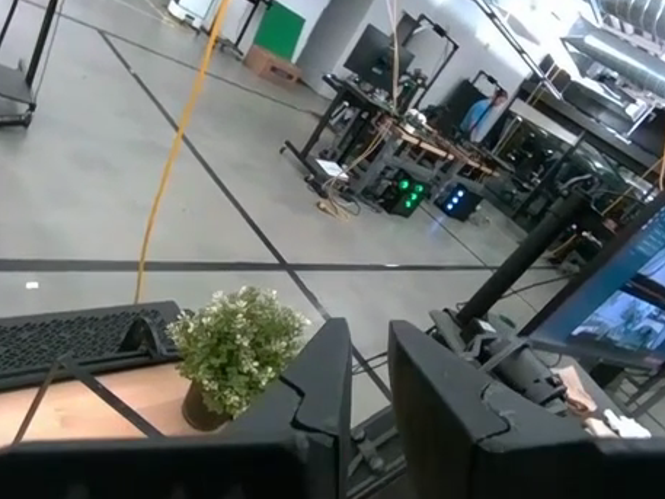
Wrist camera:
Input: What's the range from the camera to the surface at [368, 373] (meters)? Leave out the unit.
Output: 2.53
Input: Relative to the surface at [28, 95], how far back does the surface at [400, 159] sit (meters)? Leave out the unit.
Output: 2.45
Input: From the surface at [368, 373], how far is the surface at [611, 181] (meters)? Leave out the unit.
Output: 3.88
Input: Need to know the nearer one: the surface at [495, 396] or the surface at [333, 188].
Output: surface at [495, 396]
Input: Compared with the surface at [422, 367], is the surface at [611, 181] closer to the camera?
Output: no
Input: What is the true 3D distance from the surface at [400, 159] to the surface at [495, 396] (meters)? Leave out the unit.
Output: 5.15
